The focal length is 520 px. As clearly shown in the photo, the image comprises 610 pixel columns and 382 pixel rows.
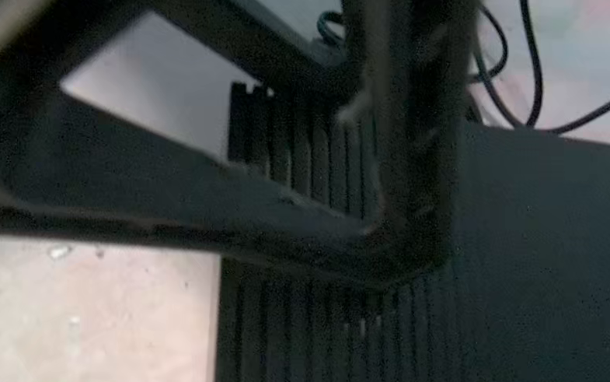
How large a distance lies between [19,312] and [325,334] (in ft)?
0.224

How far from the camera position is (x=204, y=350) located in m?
0.114

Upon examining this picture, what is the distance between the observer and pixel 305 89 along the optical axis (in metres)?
0.117

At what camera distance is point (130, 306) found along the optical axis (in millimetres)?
116

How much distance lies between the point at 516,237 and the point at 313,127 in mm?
48

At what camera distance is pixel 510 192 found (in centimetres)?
11.7

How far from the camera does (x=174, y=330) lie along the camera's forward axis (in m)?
0.115

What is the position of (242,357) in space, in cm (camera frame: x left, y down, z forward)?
(1.1, 2.7, 8.6)

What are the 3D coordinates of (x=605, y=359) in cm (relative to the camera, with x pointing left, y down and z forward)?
(-6.0, 3.1, 10.0)

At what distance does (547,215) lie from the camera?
11.6cm

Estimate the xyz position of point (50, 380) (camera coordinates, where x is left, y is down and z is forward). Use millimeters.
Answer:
(53, 37, 104)

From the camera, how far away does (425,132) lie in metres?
0.064

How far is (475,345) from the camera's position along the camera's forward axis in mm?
96

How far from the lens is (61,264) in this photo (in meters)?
0.119

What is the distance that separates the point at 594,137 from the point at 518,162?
8.2 centimetres

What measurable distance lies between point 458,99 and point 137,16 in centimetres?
3.4

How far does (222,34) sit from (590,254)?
8.7 cm

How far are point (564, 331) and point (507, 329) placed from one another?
1.2 centimetres
